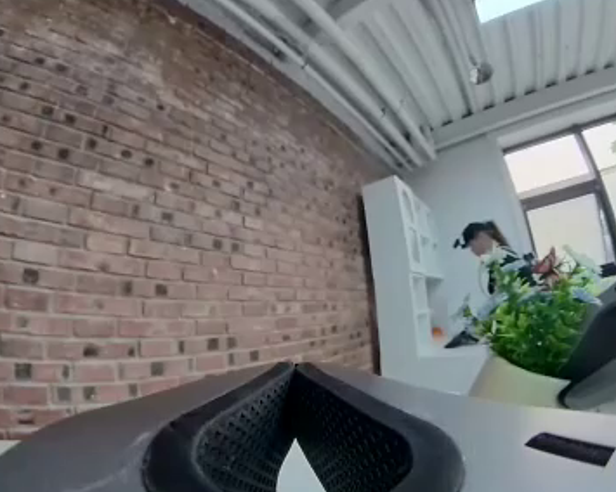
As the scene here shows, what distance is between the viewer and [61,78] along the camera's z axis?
0.516 meters

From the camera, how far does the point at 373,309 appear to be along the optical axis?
171.1cm

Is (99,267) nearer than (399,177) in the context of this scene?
Yes

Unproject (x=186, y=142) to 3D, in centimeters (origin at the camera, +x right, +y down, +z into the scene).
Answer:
(-44.2, -38.0, 86.1)

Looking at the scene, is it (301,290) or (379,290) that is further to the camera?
(379,290)

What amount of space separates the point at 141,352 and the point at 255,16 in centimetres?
160.2

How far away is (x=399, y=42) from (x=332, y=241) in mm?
1548

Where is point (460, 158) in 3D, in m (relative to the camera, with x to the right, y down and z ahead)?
(1.572, -0.880, 2.436)

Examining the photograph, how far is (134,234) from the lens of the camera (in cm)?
67.3

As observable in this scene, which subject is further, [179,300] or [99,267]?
[179,300]

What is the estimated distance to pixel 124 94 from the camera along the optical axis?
0.683 meters

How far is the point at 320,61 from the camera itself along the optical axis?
1341 millimetres

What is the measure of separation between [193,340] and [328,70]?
63.00 inches

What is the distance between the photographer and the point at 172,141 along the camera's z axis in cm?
81.6

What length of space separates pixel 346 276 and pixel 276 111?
100.9cm

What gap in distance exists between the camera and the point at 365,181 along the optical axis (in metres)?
2.021

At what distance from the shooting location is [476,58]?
1631 mm
